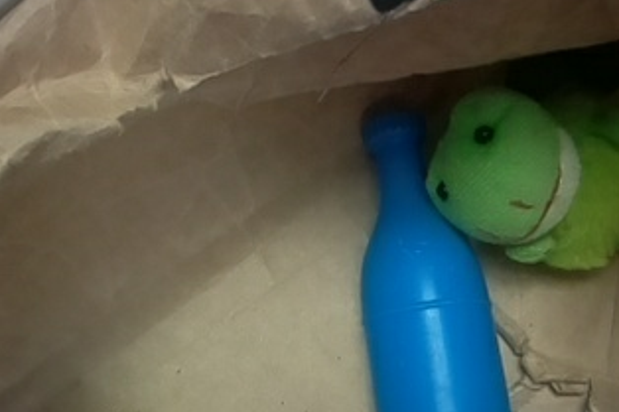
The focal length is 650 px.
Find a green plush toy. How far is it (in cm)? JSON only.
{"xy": [568, 188], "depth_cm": 14.6}
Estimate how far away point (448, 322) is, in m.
0.160
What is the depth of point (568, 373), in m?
0.179
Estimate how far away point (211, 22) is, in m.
0.107
